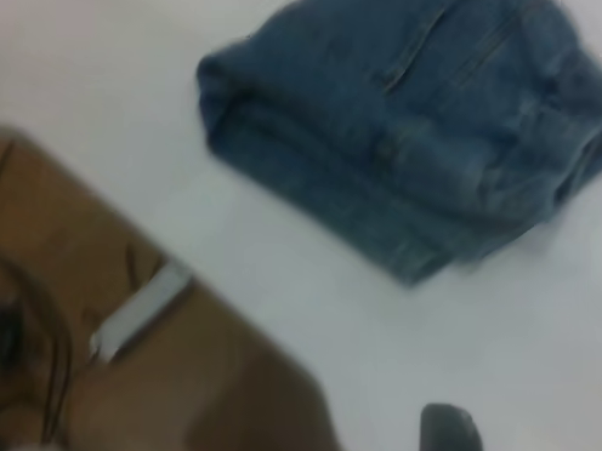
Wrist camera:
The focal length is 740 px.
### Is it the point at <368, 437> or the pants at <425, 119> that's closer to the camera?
the point at <368, 437>

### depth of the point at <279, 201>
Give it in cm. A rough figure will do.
~52 cm

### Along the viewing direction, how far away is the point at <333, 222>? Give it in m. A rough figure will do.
~0.50 m

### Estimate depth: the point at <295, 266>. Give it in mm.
~485 mm

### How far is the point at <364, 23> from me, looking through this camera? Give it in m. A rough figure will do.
~0.58 m

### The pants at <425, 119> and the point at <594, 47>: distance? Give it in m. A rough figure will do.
~0.15 m

